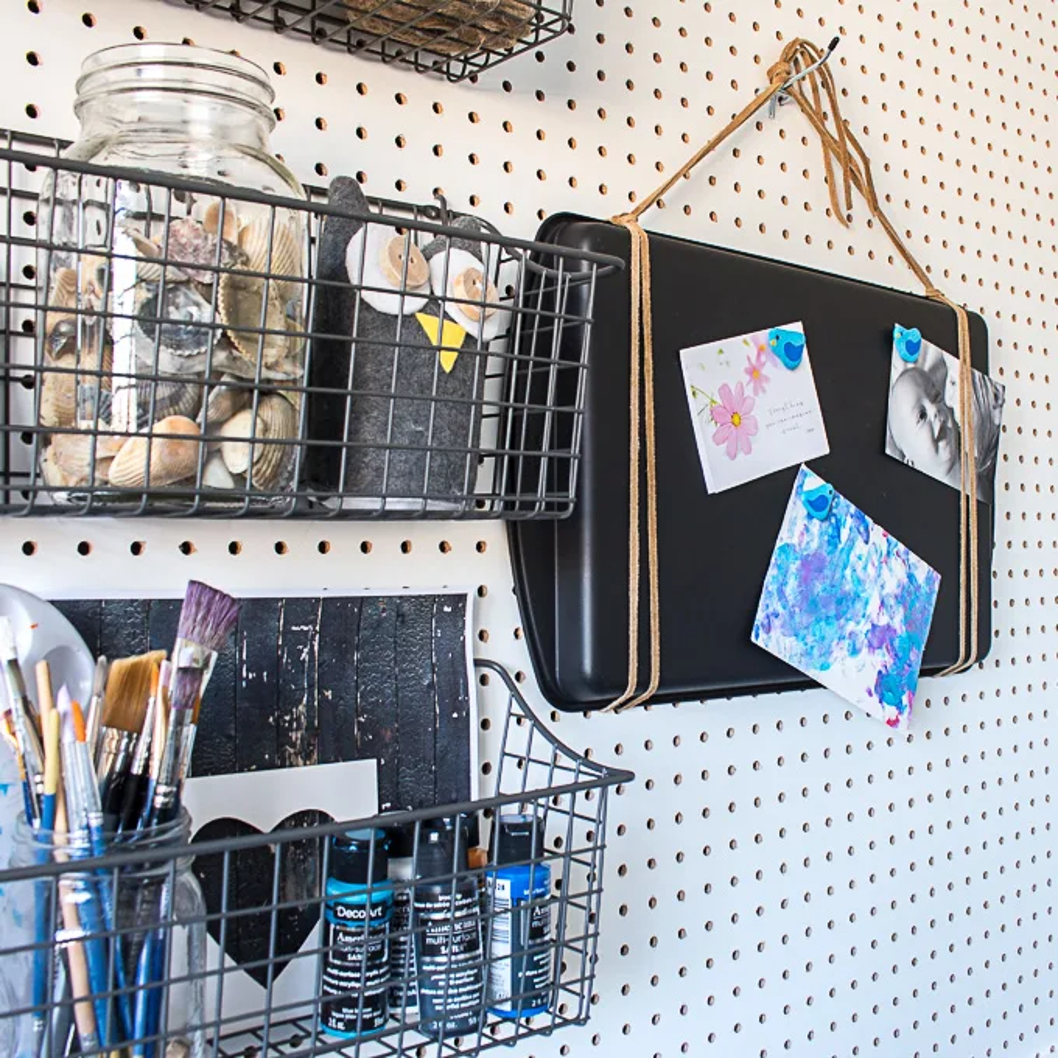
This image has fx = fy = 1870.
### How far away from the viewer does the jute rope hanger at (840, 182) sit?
About 52.8 inches

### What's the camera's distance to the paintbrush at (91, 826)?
About 31.6 inches

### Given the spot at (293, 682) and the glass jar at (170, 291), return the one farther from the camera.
The spot at (293, 682)

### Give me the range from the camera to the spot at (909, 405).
About 51.0 inches

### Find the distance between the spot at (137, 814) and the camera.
About 32.5 inches

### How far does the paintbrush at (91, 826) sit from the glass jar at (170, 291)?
About 9.1 inches

